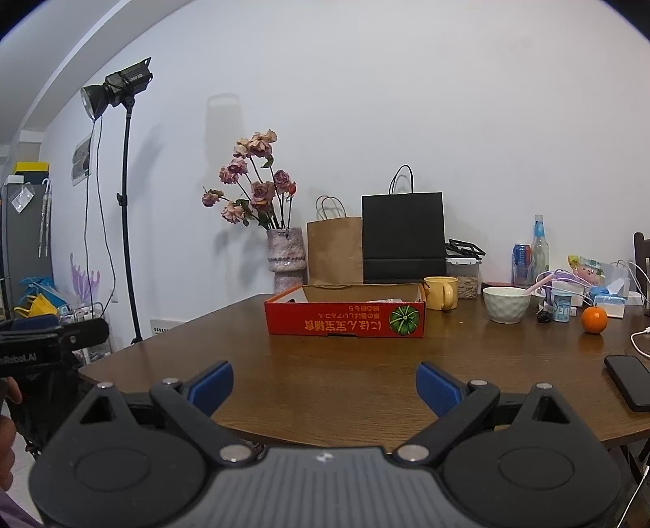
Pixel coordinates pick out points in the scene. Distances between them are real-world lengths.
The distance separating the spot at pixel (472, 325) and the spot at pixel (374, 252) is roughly 41 cm.
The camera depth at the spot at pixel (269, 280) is 120 cm.
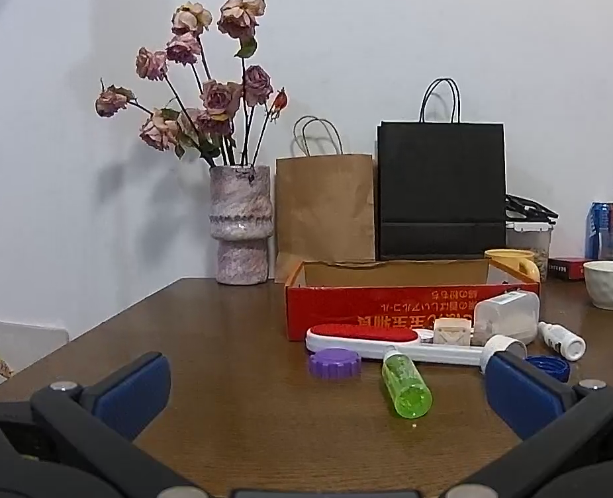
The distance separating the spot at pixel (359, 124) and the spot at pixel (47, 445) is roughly 103 cm.
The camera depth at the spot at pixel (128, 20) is 107 cm.
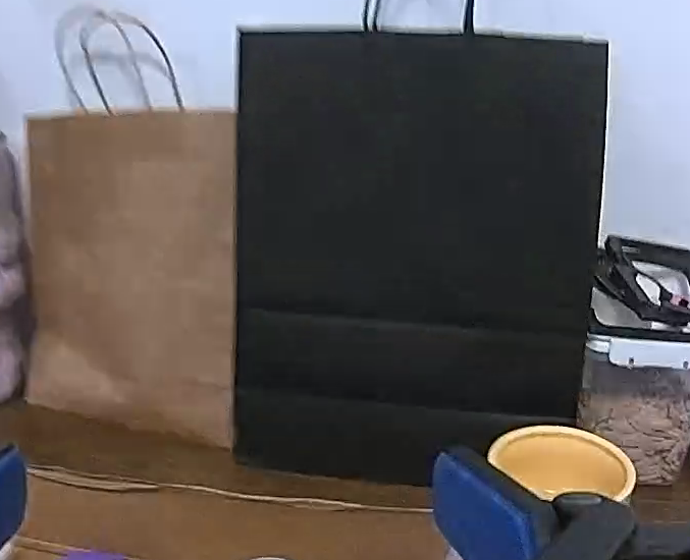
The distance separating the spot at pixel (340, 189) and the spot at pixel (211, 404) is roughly 21 cm.
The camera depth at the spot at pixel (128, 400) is 62 cm.
